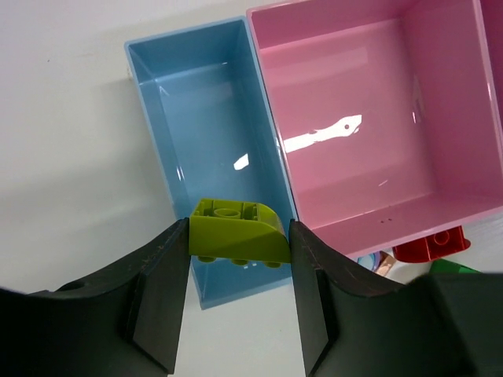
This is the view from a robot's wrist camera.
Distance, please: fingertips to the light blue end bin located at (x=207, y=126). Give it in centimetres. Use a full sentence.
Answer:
The distance separating the light blue end bin located at (x=207, y=126) from the fingertips is 12.7 centimetres.
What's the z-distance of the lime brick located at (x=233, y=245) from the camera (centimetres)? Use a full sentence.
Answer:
The camera depth at the lime brick located at (x=233, y=245) is 13.5 centimetres.
